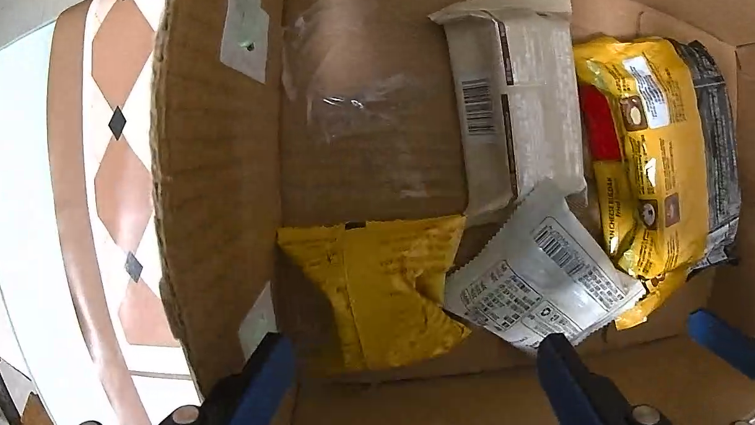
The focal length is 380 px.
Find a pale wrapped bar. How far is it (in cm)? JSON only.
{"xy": [516, 103], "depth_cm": 14.4}
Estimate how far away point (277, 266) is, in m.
0.160
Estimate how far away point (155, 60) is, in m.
0.061
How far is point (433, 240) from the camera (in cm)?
15.6
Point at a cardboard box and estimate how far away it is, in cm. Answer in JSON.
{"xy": [212, 159], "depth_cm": 9.3}
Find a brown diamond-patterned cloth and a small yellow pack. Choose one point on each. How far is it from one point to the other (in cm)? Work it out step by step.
Brown diamond-patterned cloth: pixel (106, 159), depth ≈ 15.4 cm
Small yellow pack: pixel (385, 297), depth ≈ 15.3 cm
Offset across the image ≈ 16.9 cm
Depth offset = 15.4 − 15.3 = 0.1 cm
Straight-line distance = √(offset across the image² + depth offset²) = √(16.9² + 0.1²) = 16.9 cm
